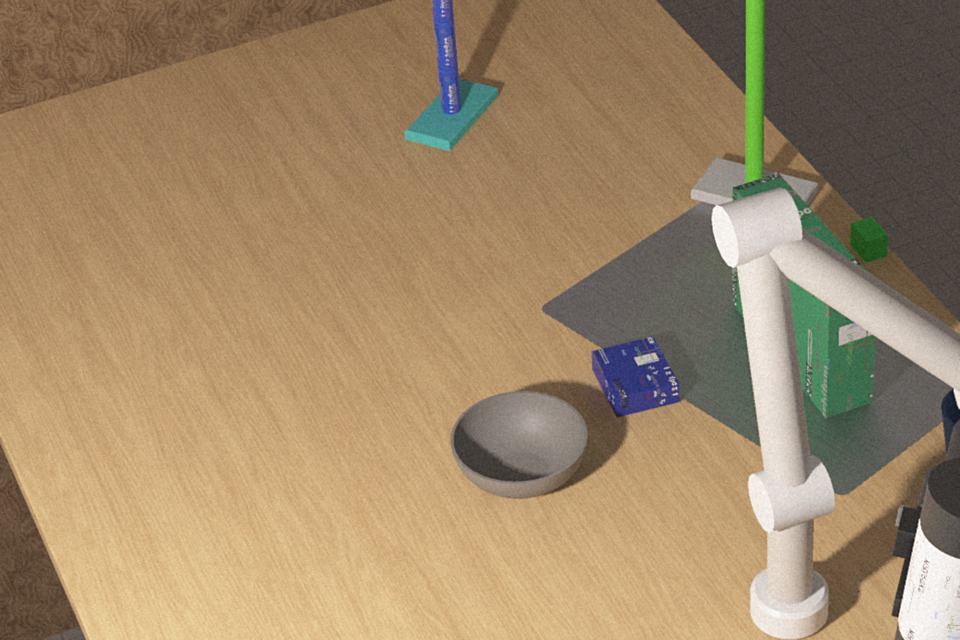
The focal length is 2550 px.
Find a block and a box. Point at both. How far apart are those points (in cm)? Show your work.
Block: at (868, 239), depth ≈ 282.4 cm
Box: at (635, 376), depth ≈ 267.6 cm
Offset across the image ≈ 30.5 cm
Depth offset = 282.4 − 267.6 = 14.8 cm
Distance = √(offset across the image² + depth offset²) = √(30.5² + 14.8²) = 33.9 cm
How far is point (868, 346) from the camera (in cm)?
260.9
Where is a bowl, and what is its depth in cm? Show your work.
Location: (519, 443)
Opposite edges: (451, 445), (586, 445)
Apparent span = 586 − 451 = 135 px
Physical span ≈ 13.7 cm
Depth = focal length × physical span / apparent span = 2550 × 13.7 / 135 = 258.8 cm
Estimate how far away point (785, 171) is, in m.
2.981
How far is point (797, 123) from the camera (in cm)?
458.5
